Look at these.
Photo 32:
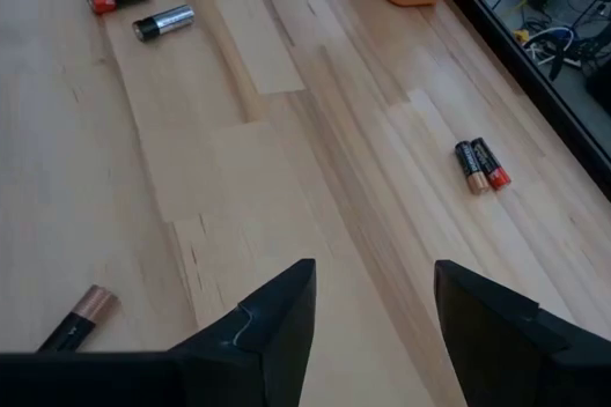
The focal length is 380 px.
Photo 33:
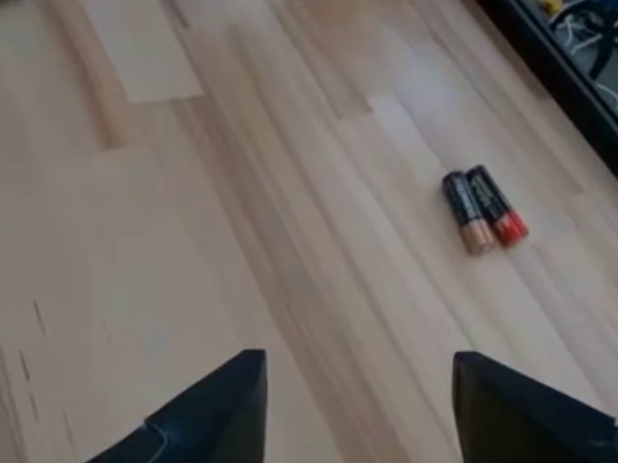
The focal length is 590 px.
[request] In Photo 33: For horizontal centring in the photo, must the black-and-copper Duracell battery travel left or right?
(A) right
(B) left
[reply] B
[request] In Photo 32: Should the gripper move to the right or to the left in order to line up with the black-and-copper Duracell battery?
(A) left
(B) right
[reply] A
